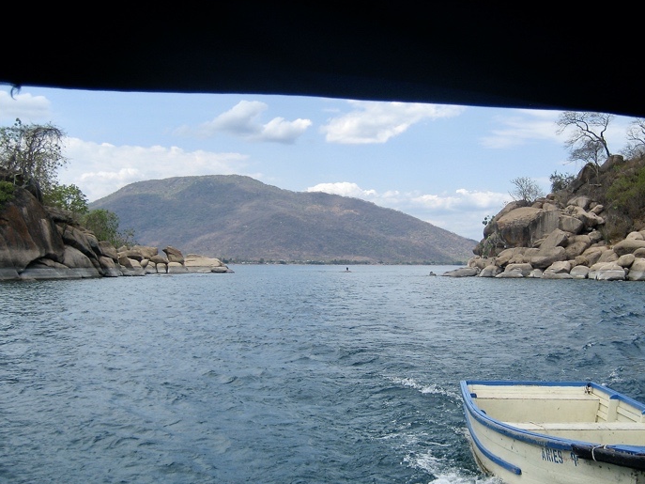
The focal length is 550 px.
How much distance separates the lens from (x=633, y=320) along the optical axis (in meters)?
26.9

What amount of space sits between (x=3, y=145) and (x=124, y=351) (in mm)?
45792

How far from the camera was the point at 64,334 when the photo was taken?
2499 centimetres

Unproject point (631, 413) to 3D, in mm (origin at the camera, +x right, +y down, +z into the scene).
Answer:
(5257, 2924, 9182)

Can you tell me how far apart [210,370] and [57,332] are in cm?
1106

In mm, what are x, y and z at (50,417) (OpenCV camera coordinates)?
(-6271, 4051, 12912)

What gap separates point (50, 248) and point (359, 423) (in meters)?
49.0

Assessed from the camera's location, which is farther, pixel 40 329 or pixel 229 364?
pixel 40 329

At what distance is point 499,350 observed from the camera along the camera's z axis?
2077 cm

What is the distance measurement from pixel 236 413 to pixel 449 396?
5516mm

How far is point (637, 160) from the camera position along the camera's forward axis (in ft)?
229

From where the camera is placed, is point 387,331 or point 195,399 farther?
point 387,331

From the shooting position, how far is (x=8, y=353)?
65.3 ft

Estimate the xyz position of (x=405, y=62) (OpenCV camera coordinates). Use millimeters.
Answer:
(352, -761, 2345)

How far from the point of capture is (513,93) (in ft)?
8.28

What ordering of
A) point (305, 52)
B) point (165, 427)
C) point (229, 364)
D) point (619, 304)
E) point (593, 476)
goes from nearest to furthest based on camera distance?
point (305, 52), point (593, 476), point (165, 427), point (229, 364), point (619, 304)

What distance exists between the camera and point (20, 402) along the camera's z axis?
555 inches

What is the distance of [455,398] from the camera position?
46.4ft

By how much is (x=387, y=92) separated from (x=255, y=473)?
897 centimetres

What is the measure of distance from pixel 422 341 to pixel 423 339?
51 cm

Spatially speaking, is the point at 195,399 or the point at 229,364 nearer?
the point at 195,399

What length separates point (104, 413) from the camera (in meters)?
13.3

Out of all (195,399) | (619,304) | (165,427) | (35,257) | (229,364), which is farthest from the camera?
(35,257)
